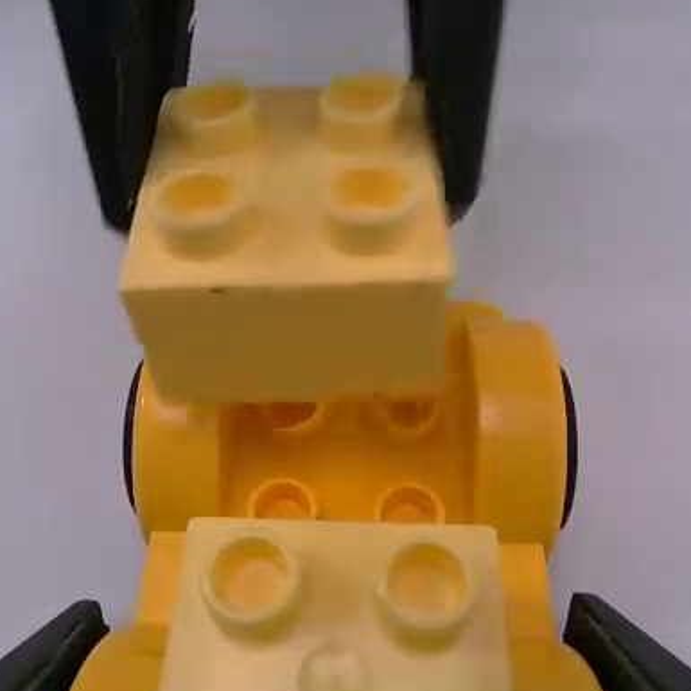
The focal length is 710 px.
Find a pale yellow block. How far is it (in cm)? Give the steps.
Position in the image: (336, 670)
Opposite edges: (166, 661), (508, 661)
Size in the image = 508 − 166 = 342 px
Real size ≈ 3.2 cm
Distance = focal length × real size ÷ size in the image = 710 × 3.2 ÷ 342 = 6.6 cm
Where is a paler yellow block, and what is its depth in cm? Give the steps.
Position in the image: (288, 266)
Opposite edges: (128, 247), (447, 232)
Size in the image = √((447 − 128)² + (247 − 232)²) = 319 px
Real size ≈ 3.2 cm
Distance = focal length × real size ÷ size in the image = 710 × 3.2 ÷ 319 = 7.1 cm
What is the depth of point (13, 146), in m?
0.176
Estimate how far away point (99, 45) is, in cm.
7.0
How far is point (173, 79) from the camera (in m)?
0.091
